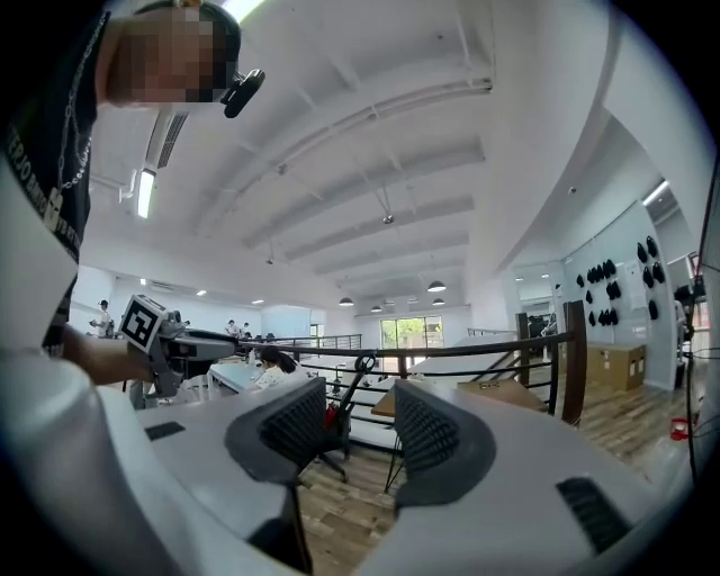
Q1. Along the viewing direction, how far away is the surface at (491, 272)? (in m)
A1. 3.071 m.

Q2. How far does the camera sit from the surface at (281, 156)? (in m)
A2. That's 1.800 m.

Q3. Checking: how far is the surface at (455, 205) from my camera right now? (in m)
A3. 3.325 m, roughly.

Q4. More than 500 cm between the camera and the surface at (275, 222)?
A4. no

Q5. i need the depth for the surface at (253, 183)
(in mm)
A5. Around 2118 mm.

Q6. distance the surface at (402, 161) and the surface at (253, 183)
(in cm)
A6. I get 235.8 cm.

